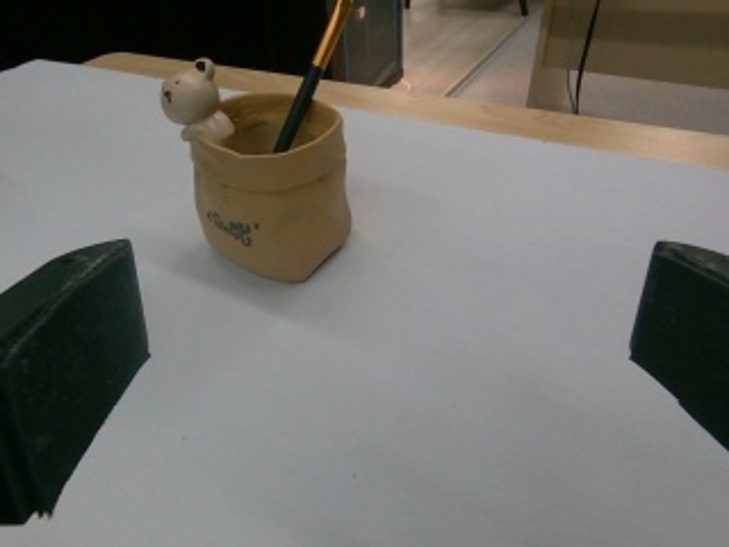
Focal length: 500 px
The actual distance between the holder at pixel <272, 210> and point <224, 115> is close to 0.053m.
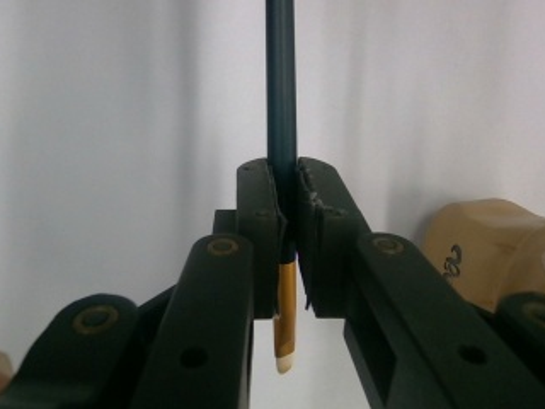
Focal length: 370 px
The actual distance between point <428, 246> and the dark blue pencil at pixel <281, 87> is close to 0.136m.
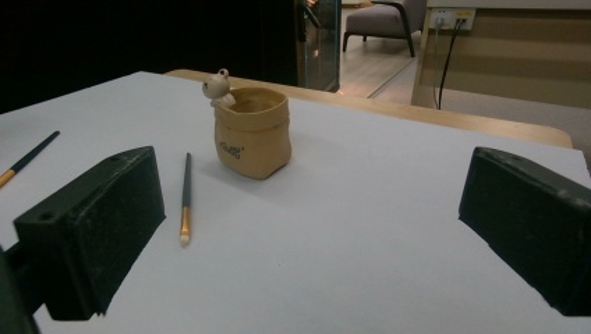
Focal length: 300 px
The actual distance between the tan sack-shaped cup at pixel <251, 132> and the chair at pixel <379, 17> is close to 3.224m.
